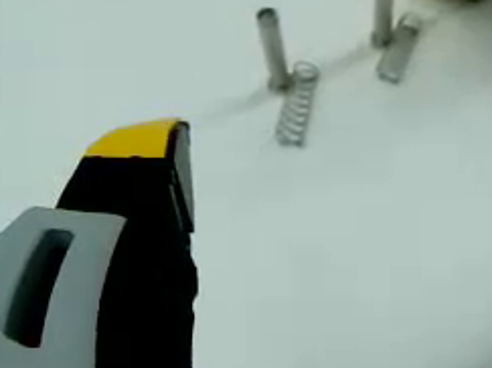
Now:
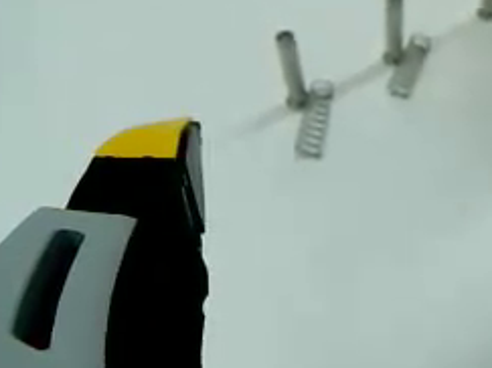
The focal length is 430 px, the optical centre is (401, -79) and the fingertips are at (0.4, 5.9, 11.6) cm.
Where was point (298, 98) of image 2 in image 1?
[280, 80]
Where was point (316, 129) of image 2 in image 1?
[299, 114]
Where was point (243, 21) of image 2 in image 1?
out of view
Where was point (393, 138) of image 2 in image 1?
[381, 124]
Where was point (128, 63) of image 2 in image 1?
[106, 44]
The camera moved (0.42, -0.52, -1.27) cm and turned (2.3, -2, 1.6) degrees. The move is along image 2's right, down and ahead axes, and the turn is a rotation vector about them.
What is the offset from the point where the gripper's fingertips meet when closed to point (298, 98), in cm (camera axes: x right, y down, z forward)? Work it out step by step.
Same point in image 1: (280, 80)
Lens distortion: too large to triangulate
Depth ~ 24.7 cm
Right of the camera ~ -6.4 cm
Down from the camera ~ 11.0 cm
From the fingertips = (right, down, depth) - fingertips = (-6.4, 11.0, 24.7) - (0.4, 5.9, 11.6) = (-6.8, 5.1, 13.1) cm
Would closing now pinch that exact spot? no
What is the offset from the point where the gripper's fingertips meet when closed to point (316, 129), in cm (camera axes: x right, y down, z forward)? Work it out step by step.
Same point in image 1: (299, 114)
Lens distortion: too large to triangulate
Depth ~ 23.7 cm
Right of the camera ~ -5.2 cm
Down from the camera ~ 12.7 cm
From the fingertips = (right, down, depth) - fingertips = (-5.2, 12.7, 23.7) - (0.4, 5.9, 11.6) = (-5.6, 6.8, 12.1) cm
Would closing now pinch that exact spot? no
